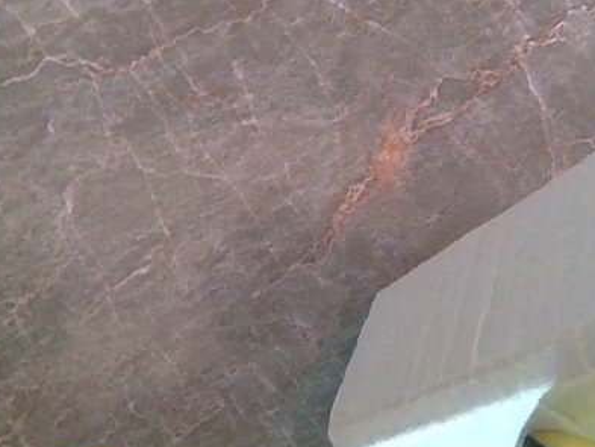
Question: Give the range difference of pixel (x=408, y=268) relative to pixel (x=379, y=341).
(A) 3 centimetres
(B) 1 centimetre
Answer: A

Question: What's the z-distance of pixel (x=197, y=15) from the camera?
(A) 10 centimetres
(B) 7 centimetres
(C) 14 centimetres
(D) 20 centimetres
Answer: C

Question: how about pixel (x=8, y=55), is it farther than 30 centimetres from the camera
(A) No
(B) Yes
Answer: A

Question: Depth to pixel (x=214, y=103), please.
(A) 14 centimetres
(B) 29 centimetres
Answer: A

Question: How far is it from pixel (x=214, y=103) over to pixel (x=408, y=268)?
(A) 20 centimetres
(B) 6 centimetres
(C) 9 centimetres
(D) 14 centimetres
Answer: B

